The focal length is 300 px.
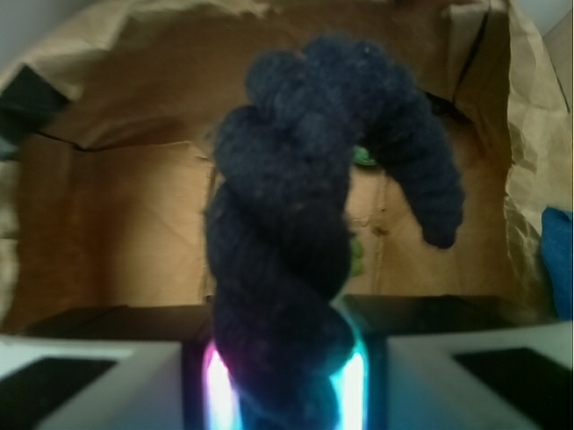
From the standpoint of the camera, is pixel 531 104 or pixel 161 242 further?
pixel 161 242

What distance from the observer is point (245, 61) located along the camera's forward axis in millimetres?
169

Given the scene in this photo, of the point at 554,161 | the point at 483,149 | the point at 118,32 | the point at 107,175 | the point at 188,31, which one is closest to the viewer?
the point at 554,161

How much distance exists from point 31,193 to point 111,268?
2.75 inches

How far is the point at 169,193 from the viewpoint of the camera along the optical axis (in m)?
0.201

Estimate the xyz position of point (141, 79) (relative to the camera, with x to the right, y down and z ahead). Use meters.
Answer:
(-0.074, -0.079, 0.163)

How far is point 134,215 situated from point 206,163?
0.205ft

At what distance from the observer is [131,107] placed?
18.5 centimetres

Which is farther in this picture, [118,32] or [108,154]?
[108,154]

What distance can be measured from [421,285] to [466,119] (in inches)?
4.16

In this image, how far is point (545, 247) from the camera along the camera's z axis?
3.48 inches

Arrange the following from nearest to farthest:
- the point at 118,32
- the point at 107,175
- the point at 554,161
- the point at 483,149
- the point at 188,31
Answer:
the point at 554,161 → the point at 118,32 → the point at 188,31 → the point at 483,149 → the point at 107,175

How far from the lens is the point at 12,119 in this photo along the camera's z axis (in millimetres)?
104

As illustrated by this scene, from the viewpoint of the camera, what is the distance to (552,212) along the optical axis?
8.8 cm

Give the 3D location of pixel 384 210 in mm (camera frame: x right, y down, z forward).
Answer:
(71, -5, 187)

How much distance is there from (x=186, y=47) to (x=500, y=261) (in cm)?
21.4

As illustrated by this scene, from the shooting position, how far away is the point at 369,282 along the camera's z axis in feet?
0.610

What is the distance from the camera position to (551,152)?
3.39 inches

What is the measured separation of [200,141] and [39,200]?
0.105 meters

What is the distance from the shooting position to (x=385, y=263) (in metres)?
0.185

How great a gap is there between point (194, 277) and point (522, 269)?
0.172 m

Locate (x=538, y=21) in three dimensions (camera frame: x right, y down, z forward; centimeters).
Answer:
(16.6, -12.4, 15.7)

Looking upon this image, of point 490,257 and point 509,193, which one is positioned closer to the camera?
point 509,193
